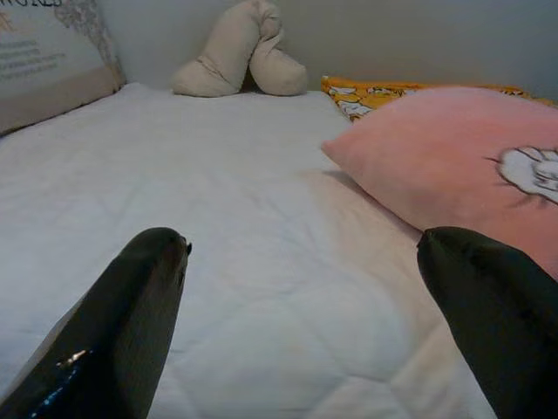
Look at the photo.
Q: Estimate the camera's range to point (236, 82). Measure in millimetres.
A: 1205 mm
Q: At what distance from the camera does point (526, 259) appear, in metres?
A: 0.074 m
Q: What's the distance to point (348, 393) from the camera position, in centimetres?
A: 29.7 cm
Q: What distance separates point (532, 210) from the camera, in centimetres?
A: 29.7 cm
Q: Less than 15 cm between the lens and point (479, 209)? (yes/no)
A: no
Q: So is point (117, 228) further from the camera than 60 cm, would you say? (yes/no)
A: no
